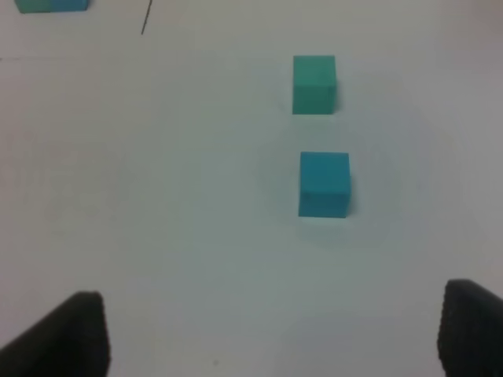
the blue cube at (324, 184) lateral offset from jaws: Right: 6.1 cm.
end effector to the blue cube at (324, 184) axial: 24.8 cm.
